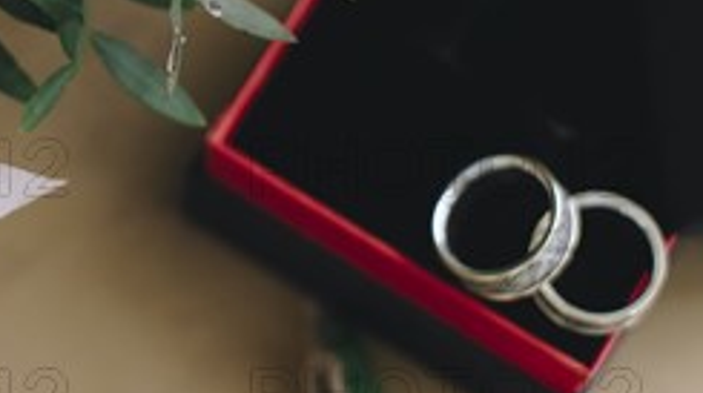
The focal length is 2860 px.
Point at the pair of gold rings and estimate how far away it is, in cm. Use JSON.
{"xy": [549, 248], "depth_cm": 40.7}
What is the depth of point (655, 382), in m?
0.443
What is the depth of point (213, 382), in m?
0.440
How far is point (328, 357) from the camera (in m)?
0.439
